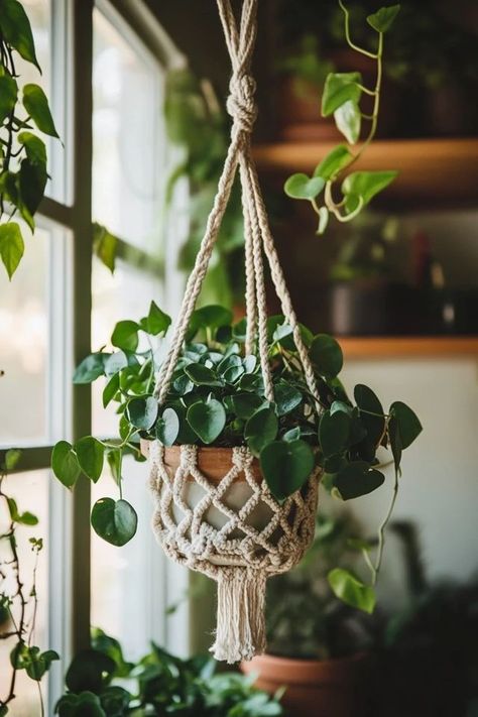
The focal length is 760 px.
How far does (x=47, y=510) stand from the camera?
3.56 ft

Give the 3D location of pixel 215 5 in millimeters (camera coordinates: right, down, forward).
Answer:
(-51, -754, 1613)

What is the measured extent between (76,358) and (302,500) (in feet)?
1.47

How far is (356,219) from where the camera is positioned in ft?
6.06

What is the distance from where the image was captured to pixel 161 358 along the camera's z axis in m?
0.92

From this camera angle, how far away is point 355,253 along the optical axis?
1.81m

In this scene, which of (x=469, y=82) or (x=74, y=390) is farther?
(x=469, y=82)

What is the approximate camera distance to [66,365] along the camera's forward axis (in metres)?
1.09

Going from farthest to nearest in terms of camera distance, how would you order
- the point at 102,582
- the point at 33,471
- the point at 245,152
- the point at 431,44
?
the point at 431,44 > the point at 102,582 > the point at 33,471 > the point at 245,152

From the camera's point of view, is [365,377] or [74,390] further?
[365,377]

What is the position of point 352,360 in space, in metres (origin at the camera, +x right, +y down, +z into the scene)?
(0.28, 0.00, 1.83)

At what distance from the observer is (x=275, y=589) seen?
66.1 inches

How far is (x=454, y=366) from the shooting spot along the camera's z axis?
5.99 ft

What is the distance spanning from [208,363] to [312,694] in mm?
846

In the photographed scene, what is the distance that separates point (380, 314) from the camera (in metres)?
1.61

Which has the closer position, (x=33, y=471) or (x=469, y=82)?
(x=33, y=471)

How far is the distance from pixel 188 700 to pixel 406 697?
60cm

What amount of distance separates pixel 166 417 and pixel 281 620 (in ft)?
3.15

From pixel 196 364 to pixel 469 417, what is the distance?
1.17 m

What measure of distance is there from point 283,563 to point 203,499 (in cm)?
11

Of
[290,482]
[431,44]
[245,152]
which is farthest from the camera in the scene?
[431,44]

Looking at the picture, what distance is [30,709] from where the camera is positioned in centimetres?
102

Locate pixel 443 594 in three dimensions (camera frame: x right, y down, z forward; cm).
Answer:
(46, 53, 170)
